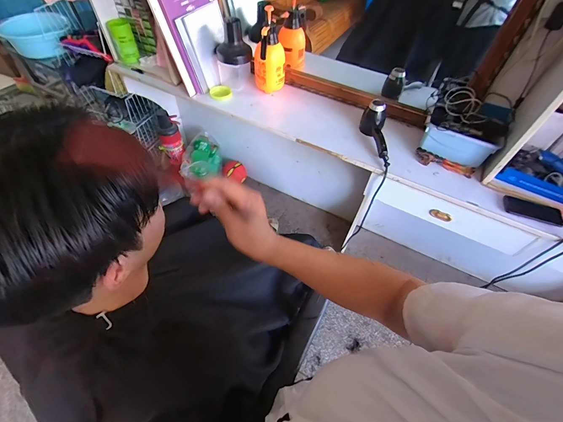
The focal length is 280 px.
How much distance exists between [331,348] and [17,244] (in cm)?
132.1

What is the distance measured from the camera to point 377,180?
1.008m

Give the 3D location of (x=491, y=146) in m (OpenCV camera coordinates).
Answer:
(0.657, -0.201, 0.868)

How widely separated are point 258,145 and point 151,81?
657 mm

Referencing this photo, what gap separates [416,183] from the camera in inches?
36.63

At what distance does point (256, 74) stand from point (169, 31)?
35.8 centimetres

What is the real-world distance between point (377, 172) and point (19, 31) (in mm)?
1845

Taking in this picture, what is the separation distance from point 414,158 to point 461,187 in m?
0.179

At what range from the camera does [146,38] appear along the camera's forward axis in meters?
1.286

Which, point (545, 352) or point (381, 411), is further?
point (381, 411)

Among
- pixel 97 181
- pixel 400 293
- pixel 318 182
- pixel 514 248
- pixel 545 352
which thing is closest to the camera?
pixel 545 352

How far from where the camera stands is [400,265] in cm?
160.1

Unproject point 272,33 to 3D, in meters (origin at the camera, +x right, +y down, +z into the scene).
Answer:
(-0.037, -0.697, 1.095)

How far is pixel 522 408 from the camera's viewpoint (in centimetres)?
17.4

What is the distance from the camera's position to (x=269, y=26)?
1.036m

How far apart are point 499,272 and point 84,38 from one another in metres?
2.297

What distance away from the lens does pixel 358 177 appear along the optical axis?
140.1 centimetres

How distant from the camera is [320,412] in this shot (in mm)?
254

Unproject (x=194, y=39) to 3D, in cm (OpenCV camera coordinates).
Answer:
(-36.4, -71.6, 116.3)

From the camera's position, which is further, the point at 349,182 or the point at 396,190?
the point at 349,182

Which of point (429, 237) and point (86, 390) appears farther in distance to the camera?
point (429, 237)

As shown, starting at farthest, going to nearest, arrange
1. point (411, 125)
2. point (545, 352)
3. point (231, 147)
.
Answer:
point (231, 147) → point (411, 125) → point (545, 352)

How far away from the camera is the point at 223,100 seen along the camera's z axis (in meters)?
1.197
